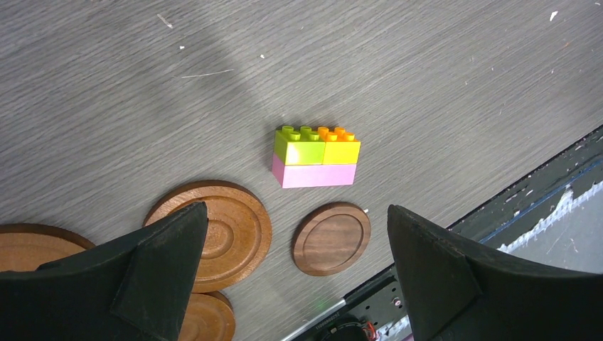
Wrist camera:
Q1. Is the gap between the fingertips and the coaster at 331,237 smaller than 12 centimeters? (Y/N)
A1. N

